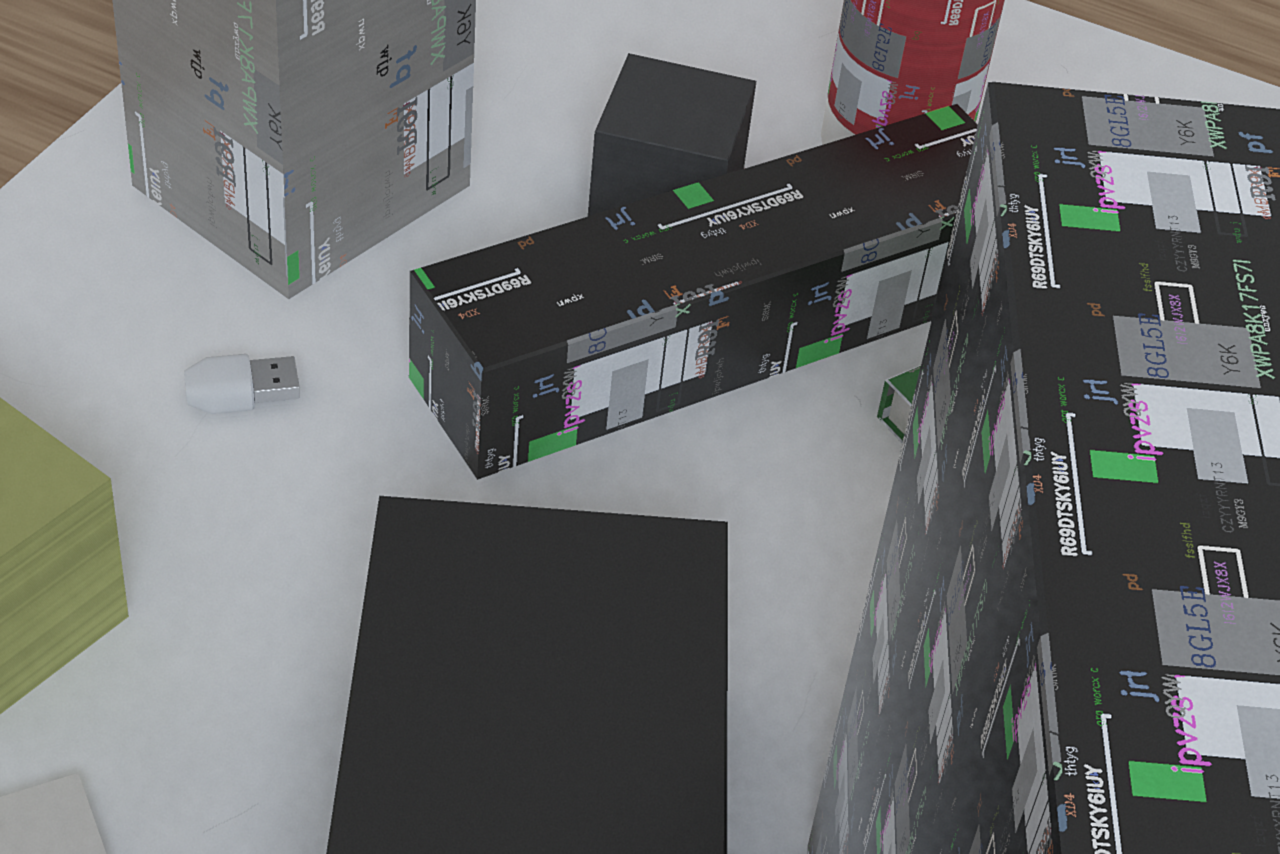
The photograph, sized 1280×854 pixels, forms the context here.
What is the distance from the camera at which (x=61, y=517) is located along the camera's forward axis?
50.1 centimetres

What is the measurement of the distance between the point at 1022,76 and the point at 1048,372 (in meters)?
0.429

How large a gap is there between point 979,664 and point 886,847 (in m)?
0.083

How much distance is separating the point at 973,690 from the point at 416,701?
0.547ft

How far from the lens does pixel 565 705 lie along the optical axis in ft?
1.518

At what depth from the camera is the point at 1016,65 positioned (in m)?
0.727

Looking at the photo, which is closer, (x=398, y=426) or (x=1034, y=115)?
(x=1034, y=115)

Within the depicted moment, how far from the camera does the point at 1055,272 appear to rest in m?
0.327

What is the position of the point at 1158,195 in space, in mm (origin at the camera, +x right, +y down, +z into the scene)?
(78, -35, 341)

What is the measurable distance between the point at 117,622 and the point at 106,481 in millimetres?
48

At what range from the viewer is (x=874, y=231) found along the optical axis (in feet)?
1.978

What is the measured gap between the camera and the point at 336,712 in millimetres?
529

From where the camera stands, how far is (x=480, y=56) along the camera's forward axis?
2.324ft

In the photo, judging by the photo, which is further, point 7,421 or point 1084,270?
point 7,421

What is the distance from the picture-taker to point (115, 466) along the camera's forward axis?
1.894ft

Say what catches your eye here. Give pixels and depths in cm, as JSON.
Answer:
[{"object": "box", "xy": [686, 292], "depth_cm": 58.0}]

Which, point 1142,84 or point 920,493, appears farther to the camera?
point 1142,84

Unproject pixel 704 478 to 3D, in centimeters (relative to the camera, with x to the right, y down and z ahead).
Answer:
(1.7, 1.3, 59.1)
